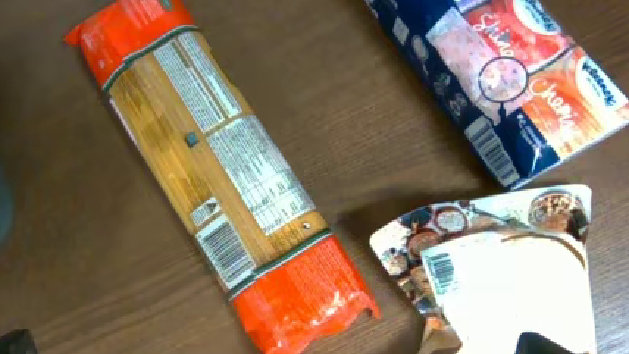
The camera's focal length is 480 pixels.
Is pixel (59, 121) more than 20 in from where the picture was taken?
no
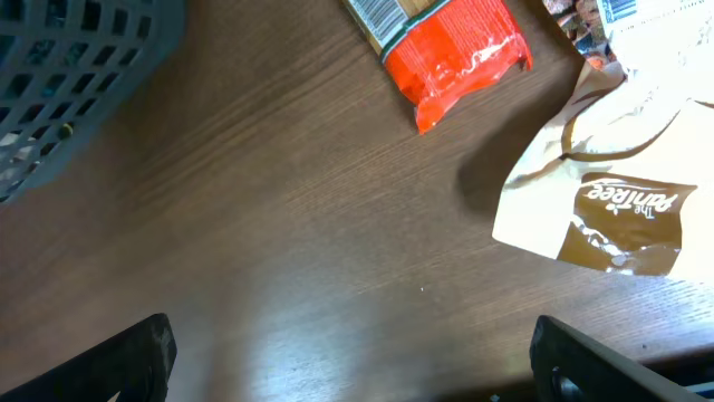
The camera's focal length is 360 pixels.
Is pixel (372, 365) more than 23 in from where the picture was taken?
no
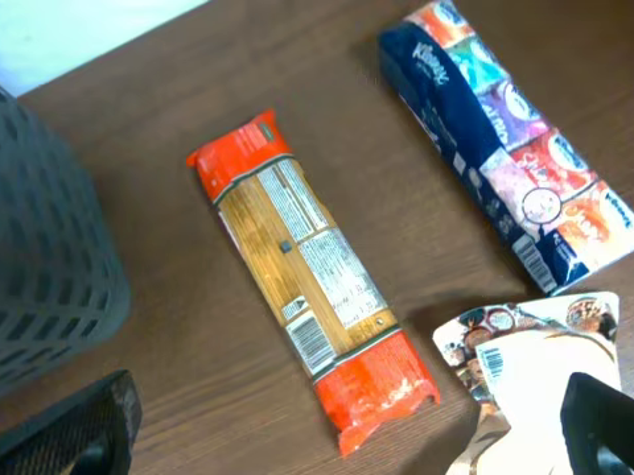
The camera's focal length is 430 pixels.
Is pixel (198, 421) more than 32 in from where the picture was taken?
no
